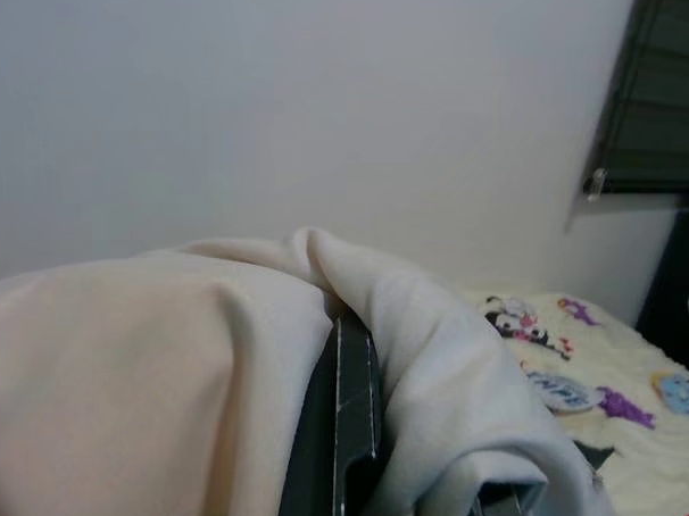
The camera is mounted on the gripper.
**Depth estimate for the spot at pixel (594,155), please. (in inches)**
Roughly 44.4 inches.

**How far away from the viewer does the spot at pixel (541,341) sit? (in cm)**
Roughly 96.8 centimeters.

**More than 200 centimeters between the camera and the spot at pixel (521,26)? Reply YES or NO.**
NO.

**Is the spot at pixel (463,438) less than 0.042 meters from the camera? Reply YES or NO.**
NO.

